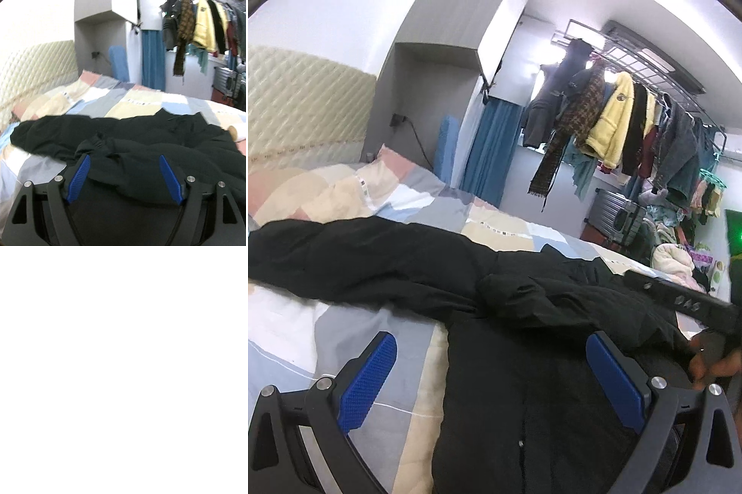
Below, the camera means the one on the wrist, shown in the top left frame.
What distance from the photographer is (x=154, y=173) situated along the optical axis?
17.3 cm

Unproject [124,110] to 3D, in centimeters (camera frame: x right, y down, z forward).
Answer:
(1.0, -6.3, 57.9)

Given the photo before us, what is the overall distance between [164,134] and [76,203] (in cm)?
32.5

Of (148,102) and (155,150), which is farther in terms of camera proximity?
(148,102)

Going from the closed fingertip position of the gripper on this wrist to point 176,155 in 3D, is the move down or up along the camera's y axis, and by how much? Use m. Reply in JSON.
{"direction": "down", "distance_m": 0.025}

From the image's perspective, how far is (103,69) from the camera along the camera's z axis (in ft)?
4.654

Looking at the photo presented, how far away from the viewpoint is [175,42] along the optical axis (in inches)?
43.89

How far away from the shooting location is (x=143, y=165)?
7.28 inches

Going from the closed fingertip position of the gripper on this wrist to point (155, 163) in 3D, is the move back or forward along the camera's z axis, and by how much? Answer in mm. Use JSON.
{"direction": "forward", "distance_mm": 57}

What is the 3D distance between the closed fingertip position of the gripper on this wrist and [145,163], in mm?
75

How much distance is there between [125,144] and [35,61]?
942 mm

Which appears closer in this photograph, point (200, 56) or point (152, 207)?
point (152, 207)

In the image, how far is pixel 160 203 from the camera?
177 millimetres

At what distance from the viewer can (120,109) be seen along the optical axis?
582 mm

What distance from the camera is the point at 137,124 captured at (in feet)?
1.350

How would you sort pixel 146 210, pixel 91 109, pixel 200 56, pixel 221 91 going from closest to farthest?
pixel 146 210, pixel 91 109, pixel 200 56, pixel 221 91

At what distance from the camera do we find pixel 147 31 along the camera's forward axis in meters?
1.506

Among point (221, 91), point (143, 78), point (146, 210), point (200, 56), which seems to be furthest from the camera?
point (143, 78)

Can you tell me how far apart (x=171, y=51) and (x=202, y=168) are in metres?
2.120

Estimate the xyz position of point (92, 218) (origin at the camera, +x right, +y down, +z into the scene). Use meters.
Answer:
(-0.060, 0.182, 0.161)

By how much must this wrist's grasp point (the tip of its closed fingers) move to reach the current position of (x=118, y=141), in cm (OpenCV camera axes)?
(-1.3, 0.5, 13.9)

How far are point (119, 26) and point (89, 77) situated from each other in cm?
81.9

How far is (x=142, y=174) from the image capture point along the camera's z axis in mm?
175

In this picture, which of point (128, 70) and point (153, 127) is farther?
point (128, 70)

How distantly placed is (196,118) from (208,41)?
0.960 meters

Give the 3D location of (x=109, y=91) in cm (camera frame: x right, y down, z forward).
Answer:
(-9.4, -22.8, 81.4)

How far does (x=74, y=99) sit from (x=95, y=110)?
8.88 inches
